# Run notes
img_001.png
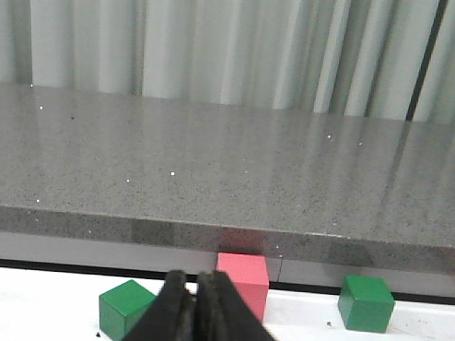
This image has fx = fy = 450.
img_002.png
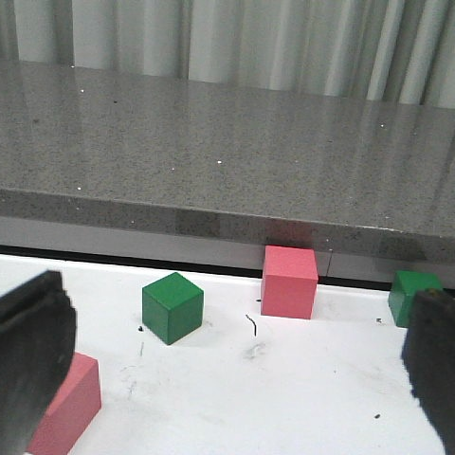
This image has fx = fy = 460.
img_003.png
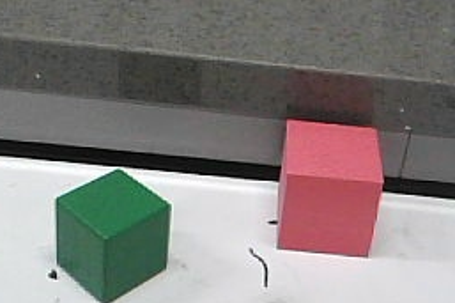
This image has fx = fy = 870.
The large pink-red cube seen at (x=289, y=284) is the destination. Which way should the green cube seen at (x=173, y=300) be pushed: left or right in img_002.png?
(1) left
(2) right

2

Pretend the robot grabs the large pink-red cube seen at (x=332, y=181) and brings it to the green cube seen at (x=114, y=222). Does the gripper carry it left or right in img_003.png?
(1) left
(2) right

1

